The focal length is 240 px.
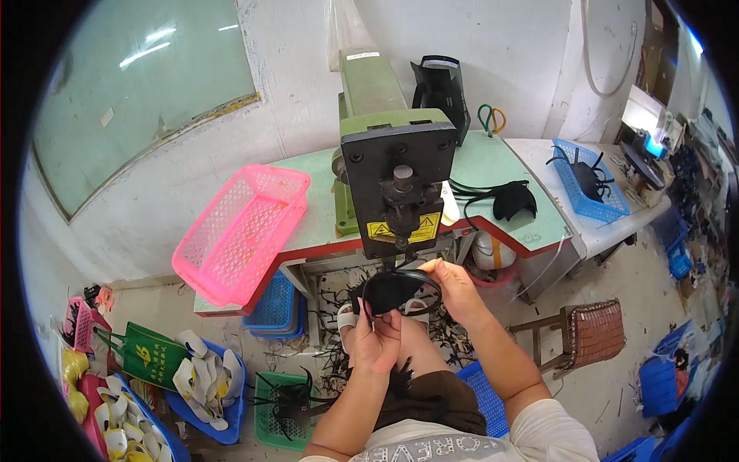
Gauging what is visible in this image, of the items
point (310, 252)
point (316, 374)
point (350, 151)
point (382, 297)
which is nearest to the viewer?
point (350, 151)

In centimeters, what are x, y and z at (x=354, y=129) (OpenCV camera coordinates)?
(-1.8, -6.3, 14.1)

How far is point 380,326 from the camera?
34.1 centimetres

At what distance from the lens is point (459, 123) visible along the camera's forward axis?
2.027 feet

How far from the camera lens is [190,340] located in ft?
2.974

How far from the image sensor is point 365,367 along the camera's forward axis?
298mm

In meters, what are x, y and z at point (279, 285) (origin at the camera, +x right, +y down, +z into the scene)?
(-0.568, 0.322, 1.198)

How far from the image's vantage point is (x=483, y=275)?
117.9 cm

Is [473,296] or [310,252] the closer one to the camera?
[473,296]

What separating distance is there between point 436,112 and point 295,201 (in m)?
0.442

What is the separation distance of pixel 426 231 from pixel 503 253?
38.11 inches

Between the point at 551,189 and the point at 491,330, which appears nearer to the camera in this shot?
the point at 491,330

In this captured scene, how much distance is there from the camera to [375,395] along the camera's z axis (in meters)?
0.291

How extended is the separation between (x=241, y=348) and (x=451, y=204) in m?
1.422

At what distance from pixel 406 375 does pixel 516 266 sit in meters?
0.994

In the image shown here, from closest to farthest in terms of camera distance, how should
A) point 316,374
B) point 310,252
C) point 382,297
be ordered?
point 382,297 < point 310,252 < point 316,374

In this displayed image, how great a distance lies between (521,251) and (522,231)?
53 millimetres

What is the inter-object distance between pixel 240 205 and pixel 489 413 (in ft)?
2.803

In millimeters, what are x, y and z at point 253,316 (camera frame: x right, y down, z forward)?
(-708, 487, 1100)

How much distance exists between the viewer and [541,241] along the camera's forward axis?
0.494 metres

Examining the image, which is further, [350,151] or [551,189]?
[551,189]

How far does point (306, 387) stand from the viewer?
82.6 cm

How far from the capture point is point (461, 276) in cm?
33.0
